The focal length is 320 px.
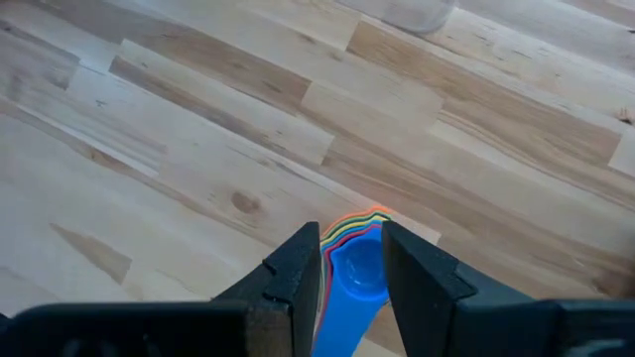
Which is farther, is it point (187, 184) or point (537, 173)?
point (187, 184)

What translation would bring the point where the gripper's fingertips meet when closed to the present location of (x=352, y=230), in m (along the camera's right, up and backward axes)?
(0.015, -0.025, -0.167)

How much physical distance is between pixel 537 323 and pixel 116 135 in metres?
0.44

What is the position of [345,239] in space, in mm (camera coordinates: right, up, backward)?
(19, -51, -273)

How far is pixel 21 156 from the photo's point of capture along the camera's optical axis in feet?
1.28

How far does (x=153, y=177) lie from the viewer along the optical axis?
0.37 meters

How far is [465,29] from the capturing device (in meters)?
0.34

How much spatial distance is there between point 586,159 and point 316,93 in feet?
0.93

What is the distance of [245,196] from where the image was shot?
1.169ft

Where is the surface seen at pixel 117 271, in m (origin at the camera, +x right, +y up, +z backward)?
(-0.239, -0.107, -0.369)

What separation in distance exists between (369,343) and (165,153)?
0.31m

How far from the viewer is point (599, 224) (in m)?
0.32

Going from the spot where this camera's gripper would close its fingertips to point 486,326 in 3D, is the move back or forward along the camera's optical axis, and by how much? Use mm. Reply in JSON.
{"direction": "back", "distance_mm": 60}

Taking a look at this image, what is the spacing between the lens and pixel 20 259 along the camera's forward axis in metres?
0.38

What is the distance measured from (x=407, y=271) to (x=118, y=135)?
1.320 feet

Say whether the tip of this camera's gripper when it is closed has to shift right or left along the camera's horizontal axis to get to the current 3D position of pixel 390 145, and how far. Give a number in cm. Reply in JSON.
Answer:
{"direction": "right", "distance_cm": 6.1}

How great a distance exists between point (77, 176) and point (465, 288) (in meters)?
0.45

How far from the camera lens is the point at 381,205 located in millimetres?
340

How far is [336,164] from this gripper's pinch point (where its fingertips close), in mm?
240

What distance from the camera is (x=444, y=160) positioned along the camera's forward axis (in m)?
0.34

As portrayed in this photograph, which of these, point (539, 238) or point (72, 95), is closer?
point (539, 238)

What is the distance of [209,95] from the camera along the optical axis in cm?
36.6

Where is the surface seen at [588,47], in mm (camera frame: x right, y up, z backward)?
(270, 135, -323)

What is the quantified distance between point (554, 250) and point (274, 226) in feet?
0.94

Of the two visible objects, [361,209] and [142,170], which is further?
[142,170]
